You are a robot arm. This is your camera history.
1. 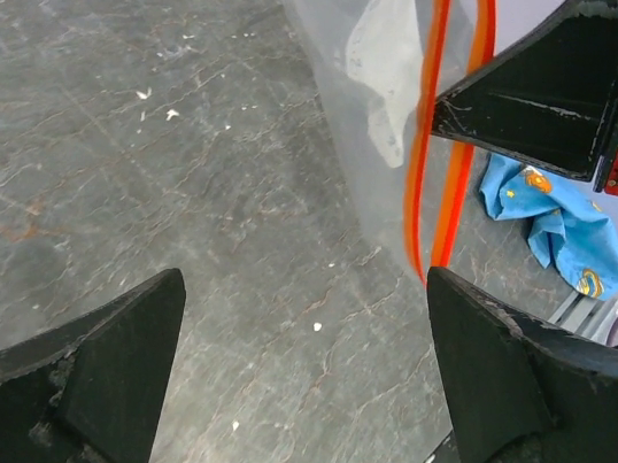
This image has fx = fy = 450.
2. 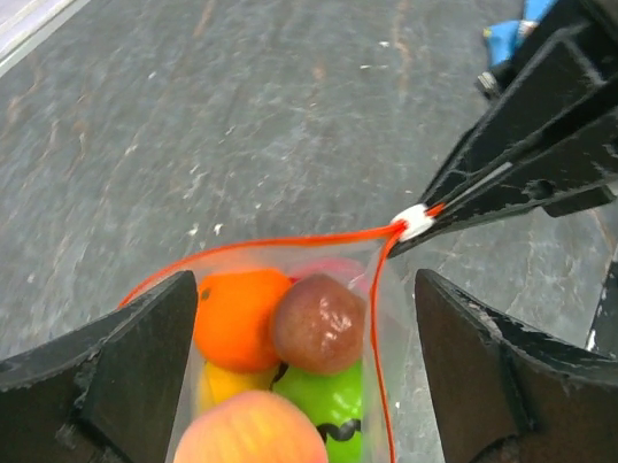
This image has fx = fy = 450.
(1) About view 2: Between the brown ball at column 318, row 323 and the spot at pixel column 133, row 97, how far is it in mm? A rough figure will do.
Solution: 402 millimeters
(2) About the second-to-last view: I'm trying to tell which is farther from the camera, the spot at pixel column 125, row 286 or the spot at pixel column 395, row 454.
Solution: the spot at pixel column 395, row 454
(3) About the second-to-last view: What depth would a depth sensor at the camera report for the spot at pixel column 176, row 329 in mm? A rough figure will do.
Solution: 142 millimeters
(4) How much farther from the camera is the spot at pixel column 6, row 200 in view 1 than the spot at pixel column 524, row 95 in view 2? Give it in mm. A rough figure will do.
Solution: 118 millimeters
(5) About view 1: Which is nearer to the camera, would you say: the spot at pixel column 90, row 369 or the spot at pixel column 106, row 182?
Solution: the spot at pixel column 90, row 369
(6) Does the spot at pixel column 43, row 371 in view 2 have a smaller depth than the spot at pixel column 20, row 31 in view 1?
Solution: yes
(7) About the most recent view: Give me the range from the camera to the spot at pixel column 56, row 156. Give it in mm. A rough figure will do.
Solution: 487 millimeters
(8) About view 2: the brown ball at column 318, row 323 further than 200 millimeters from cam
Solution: yes
